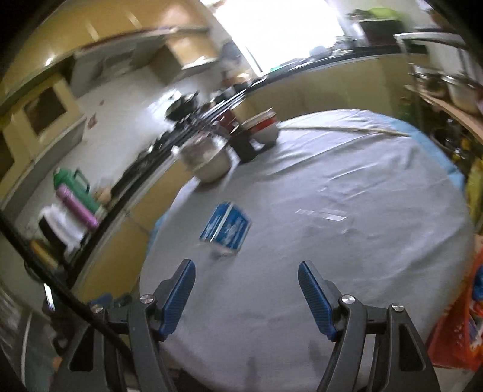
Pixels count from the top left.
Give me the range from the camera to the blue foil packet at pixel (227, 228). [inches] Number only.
13.5

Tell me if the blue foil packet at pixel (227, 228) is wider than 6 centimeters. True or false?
true

